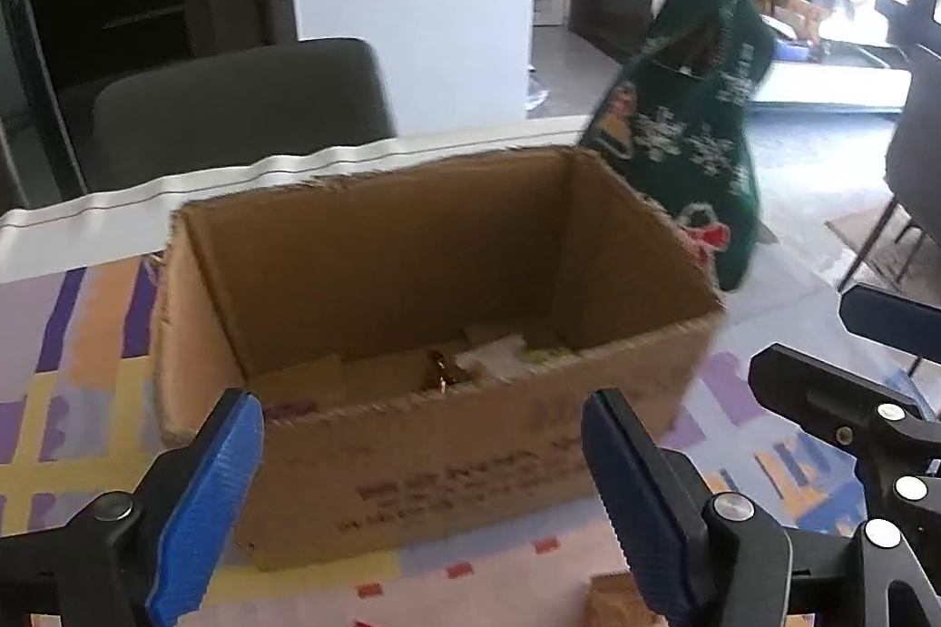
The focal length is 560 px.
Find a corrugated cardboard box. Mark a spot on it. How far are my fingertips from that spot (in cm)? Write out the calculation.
Where the fingertips would meet: at (420, 398), depth ≈ 13.1 cm
Corrugated cardboard box: at (319, 296), depth ≈ 33.8 cm
Ahead = object depth - fingertip depth = 33.8 - 13.1 = 20.7 cm
Right of the fingertips ≈ -6.2 cm
Down from the fingertips ≈ -0.8 cm
Total distance = √(ahead² + right² + down²) = √(20.7² + (-6.2)² + (-0.8)²) = 21.6 cm
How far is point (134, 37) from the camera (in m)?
2.809
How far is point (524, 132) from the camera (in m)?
0.670
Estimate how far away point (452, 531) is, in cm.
28.0
